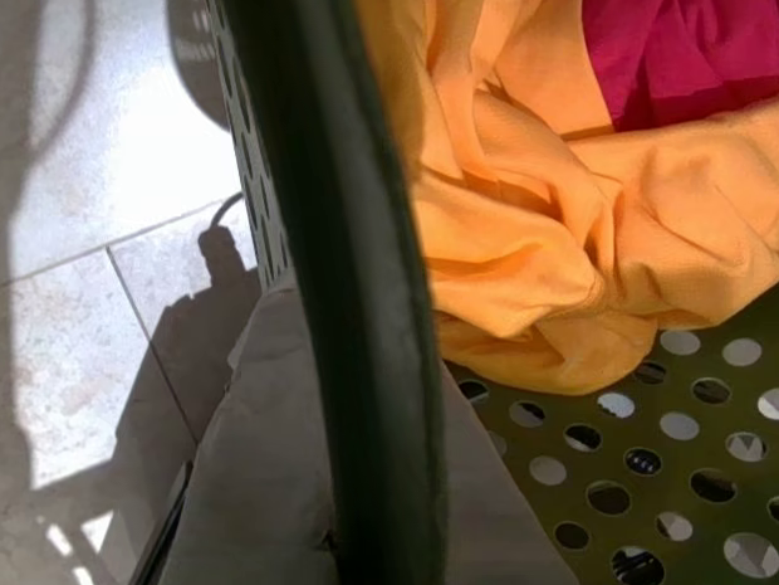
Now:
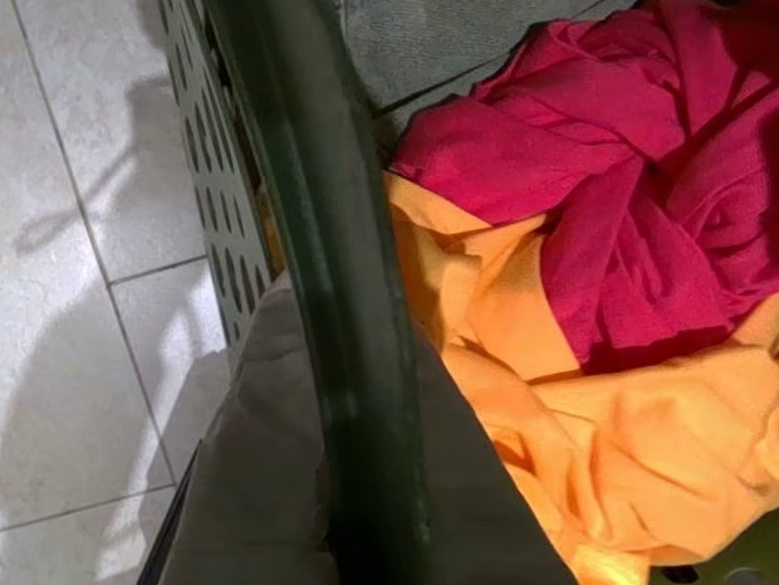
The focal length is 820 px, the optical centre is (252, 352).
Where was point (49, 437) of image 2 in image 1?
[12, 456]
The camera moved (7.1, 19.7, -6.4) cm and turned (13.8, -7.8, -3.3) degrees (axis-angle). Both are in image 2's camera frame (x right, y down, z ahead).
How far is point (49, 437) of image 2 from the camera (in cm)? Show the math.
In image 1: (12, 456)
Lens distortion: small
Corrected for the turn = (12, 456) rotated by (-13.8, 7.8, 3.3) degrees = (108, 649)
Parallax in y = 649 - 437 = 212 px
Pixels from centre = 649 - 352 = 297 px
Depth = (focal length × move down - pixels from centre × move ahead) / parallax = (820 × 19.7 - 297 × (-6.4)) / 212 = (16154 - (-1900.8)) / 212 = 18054.8 / 212 = 85.2 cm
